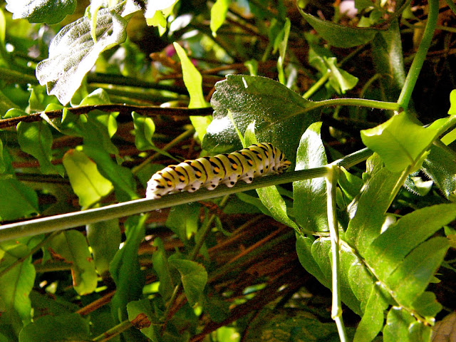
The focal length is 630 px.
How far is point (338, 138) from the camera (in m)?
0.26
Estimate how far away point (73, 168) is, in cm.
23.3
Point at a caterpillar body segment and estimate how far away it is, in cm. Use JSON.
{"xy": [219, 171], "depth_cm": 17.8}
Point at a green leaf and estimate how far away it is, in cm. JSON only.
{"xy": [259, 109], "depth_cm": 20.1}
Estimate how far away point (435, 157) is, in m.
0.18
